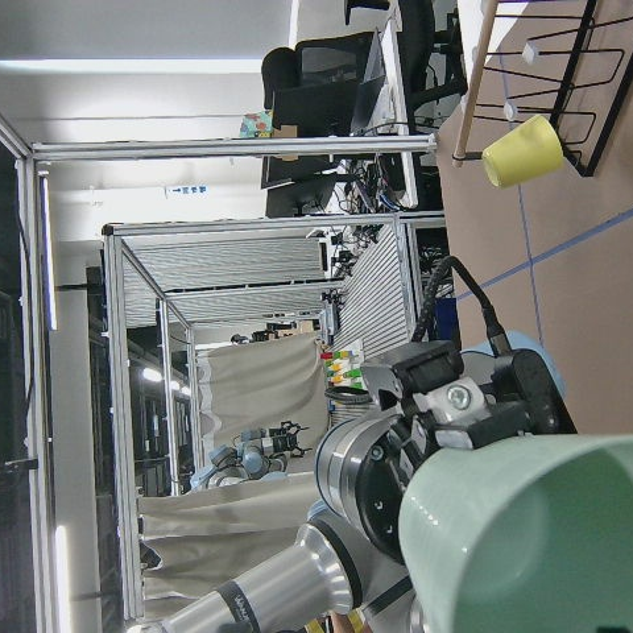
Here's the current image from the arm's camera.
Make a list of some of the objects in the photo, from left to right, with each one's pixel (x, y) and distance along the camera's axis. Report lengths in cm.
- beige curtain: [203, 540]; 187.8 cm
- black computer monitor: [318, 110]; 239.1 cm
- yellow cup: [533, 149]; 76.5 cm

